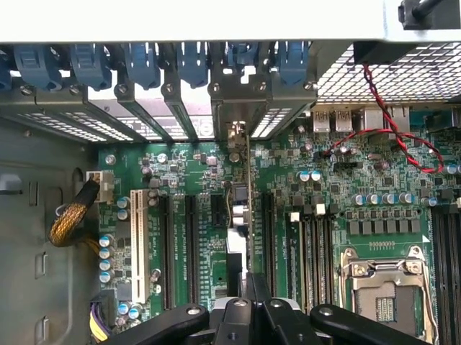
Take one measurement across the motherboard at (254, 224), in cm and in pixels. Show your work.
Actual size: about 29.3 cm
Edges: (99, 222), (453, 227)
Size in pixels = sqrt((453 - 99)^2 + (227 - 222)^2) = 354 px
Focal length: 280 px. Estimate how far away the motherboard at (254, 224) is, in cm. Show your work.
Distance from the camera = focal length * actual size / size in pixels = 280 * 29.3 / 354 = 23.2 cm
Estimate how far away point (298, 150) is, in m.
0.237
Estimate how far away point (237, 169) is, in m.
0.235
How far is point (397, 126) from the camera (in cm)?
20.9
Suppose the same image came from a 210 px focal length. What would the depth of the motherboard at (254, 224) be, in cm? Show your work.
Distance from the camera = focal length * actual size / size in pixels = 210 * 29.3 / 354 = 17.4 cm
